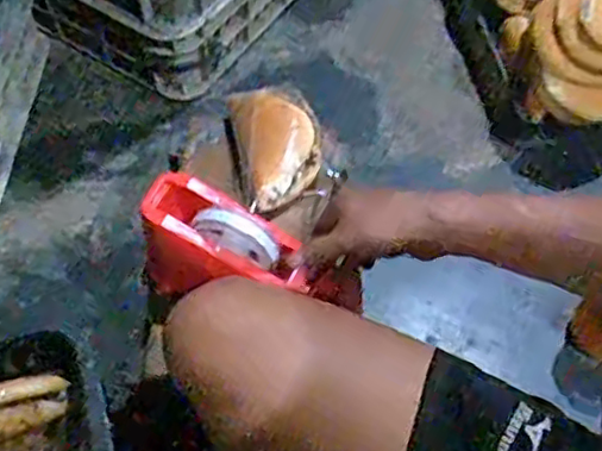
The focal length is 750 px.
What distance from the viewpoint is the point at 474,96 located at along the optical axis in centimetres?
116.9

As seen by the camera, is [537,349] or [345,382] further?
[537,349]

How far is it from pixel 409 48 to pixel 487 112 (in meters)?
0.227

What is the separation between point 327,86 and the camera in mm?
1232

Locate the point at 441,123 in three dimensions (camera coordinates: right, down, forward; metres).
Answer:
(0.211, -0.153, 1.159)

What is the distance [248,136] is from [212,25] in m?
0.356

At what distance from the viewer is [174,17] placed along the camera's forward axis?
106.2 centimetres

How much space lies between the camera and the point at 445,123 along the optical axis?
1.160m

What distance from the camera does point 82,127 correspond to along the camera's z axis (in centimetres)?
111.7

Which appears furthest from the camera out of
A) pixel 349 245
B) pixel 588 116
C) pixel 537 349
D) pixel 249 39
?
pixel 249 39

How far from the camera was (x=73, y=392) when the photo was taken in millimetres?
792

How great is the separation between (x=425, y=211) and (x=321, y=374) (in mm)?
153

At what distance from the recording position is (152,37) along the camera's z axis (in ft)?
3.576

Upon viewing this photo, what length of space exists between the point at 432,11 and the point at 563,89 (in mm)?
395

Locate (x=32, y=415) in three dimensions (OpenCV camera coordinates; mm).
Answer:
(-283, 201, 768)

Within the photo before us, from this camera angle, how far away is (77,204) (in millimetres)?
1083

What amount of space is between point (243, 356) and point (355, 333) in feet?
0.299

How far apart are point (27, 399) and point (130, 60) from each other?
0.569 m

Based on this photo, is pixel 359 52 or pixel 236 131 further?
pixel 359 52

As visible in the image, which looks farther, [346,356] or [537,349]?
[537,349]

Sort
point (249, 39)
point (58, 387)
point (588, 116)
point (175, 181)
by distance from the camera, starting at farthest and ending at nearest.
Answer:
point (249, 39), point (588, 116), point (58, 387), point (175, 181)

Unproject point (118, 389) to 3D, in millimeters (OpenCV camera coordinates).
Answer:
(-197, 177, 789)

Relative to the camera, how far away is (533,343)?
0.927 metres
